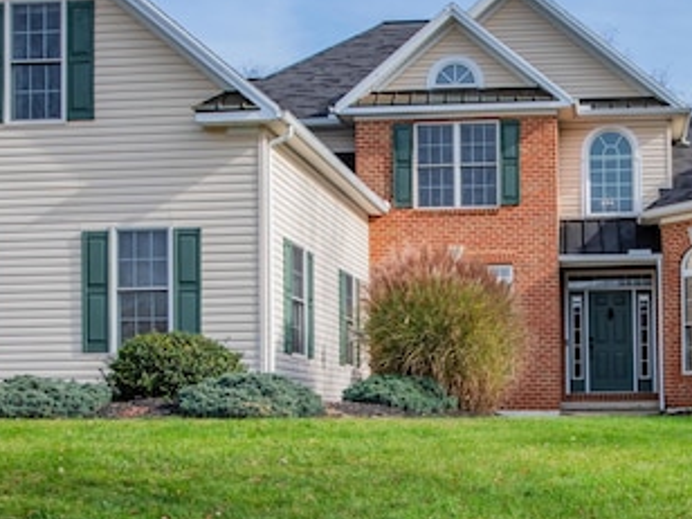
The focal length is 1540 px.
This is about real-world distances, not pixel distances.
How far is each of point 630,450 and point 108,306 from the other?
25.4 feet

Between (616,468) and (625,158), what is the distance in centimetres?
1481

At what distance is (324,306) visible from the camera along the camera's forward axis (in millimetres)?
22389

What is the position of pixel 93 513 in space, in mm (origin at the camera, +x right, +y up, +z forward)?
(-1747, -1755, 10692)

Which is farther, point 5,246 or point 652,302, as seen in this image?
point 652,302

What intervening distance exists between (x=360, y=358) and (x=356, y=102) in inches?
189

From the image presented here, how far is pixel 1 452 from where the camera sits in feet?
42.8

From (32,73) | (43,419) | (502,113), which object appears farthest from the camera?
(502,113)

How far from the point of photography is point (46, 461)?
12584 millimetres

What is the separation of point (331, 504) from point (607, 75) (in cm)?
1756

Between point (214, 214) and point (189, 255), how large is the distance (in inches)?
23.2

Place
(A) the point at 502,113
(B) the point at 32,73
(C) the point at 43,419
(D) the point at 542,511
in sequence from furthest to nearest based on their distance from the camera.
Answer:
(A) the point at 502,113 → (B) the point at 32,73 → (C) the point at 43,419 → (D) the point at 542,511

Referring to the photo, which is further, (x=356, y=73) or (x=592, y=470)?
(x=356, y=73)

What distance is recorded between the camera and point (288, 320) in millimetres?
20100

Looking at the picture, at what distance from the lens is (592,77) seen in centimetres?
2704

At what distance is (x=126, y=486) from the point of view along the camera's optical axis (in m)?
11.6

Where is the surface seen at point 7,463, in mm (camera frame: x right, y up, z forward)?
(-2734, -1653, 12511)

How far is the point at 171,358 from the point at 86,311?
2.02m

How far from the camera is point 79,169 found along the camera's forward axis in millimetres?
19463

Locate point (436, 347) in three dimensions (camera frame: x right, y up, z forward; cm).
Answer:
(118, -114, 1998)

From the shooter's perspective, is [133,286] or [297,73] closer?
[133,286]

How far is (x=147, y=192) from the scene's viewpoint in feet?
63.5

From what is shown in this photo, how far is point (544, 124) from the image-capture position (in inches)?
1014
